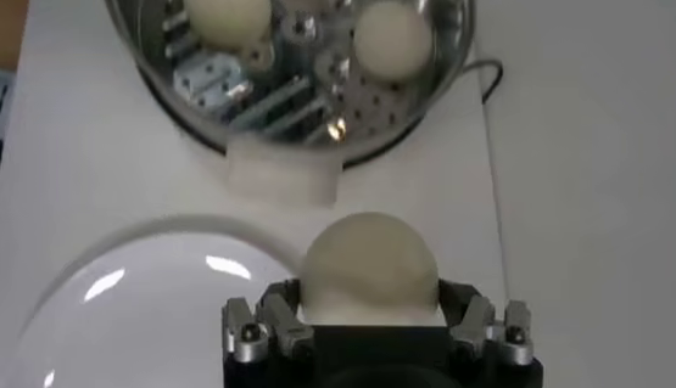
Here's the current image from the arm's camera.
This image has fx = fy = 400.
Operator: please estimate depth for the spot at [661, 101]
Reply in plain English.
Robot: The distance from the camera to the spot at [661, 101] is 0.313 m.
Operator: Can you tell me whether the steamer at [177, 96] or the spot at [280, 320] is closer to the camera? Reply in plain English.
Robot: Between the steamer at [177, 96] and the spot at [280, 320], the one more in the foreground is the spot at [280, 320].
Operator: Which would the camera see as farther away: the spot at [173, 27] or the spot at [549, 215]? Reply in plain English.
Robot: Between the spot at [173, 27] and the spot at [549, 215], the one lying at greater depth is the spot at [549, 215].
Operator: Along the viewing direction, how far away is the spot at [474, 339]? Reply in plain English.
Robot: The depth at the spot at [474, 339] is 0.149 m.
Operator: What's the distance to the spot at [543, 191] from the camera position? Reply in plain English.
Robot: The estimated depth of the spot at [543, 191] from the camera is 0.456 m.
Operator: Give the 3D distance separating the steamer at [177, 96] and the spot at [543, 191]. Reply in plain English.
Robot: The steamer at [177, 96] and the spot at [543, 191] sit about 0.398 m from each other.
